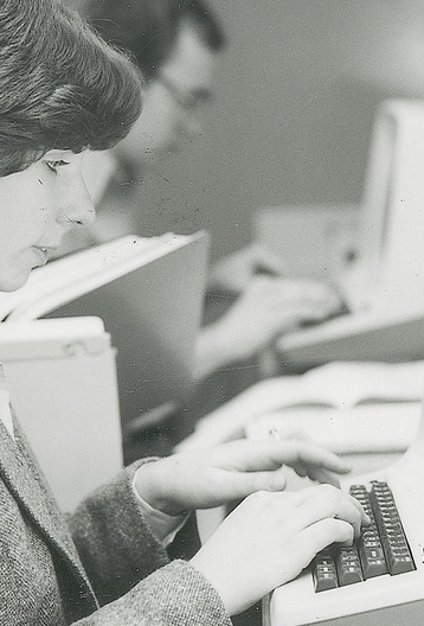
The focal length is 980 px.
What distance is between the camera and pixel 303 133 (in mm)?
3159

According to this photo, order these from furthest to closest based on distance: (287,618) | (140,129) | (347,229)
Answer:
(347,229) > (140,129) > (287,618)

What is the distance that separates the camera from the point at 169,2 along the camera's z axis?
1154 mm

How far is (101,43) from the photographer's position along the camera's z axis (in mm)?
858

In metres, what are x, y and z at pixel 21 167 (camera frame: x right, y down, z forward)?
(-0.16, -0.12, 0.82)

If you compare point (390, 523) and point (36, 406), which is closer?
point (390, 523)

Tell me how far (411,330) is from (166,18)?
3.06 feet

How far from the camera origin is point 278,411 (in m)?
1.50

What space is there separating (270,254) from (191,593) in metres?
2.04

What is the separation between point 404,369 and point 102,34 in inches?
38.2

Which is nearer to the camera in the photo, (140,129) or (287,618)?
(287,618)

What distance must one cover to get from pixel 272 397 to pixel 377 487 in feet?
1.87

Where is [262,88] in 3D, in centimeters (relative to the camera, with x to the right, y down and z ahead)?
(16, -70, 304)

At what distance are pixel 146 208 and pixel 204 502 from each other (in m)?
0.32

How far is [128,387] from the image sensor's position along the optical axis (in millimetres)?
1194

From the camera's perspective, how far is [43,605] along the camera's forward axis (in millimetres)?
792

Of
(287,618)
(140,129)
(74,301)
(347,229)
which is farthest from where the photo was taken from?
(347,229)

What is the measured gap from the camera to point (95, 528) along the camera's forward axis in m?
1.05

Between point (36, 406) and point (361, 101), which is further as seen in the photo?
point (361, 101)

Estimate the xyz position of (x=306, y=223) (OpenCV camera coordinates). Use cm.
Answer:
(28, -27, 293)

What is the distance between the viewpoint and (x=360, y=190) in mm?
3036

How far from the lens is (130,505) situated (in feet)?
3.40

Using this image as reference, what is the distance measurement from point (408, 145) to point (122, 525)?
1.43 metres
